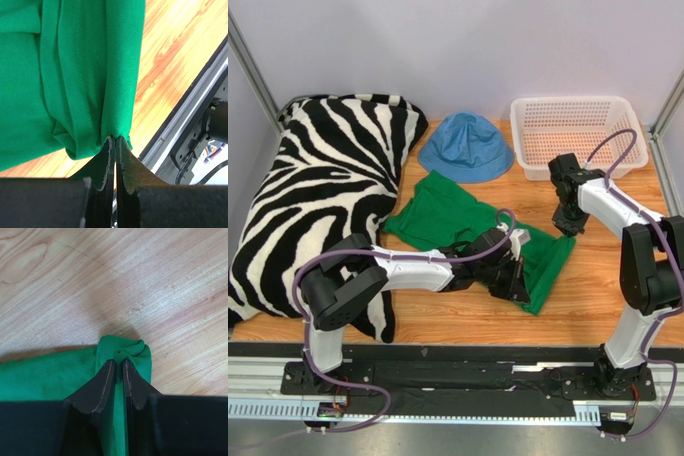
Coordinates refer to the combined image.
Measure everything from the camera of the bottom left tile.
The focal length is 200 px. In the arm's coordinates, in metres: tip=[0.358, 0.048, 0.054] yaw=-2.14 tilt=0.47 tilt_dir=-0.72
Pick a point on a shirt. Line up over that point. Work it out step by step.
Shirt: at (13, 375)
Where the gripper would land: (115, 350)
Offset right in the picture: about -0.091 m
Offset up in the picture: about -0.024 m
Picture right, in the arm's axes = (cos(yaw), sin(yaw)) = (cos(-2.14), sin(-2.14)) = (-0.539, -0.842)
Picture up, in the arm's axes = (-sin(yaw), cos(yaw)) = (0.842, -0.539)
Move = offset right * picture right + offset up * picture up = -0.091 * (-0.539, -0.842) + (-0.024) * (0.842, -0.539) = (0.029, 0.090) m
Target = tip + move = (0.358, 0.048) + (0.029, 0.090) = (0.387, 0.138) m
Length of the move = sqrt(0.029^2 + 0.090^2) = 0.095 m
Lined up already (within 0.02 m)? 0.095 >= 0.02, so no
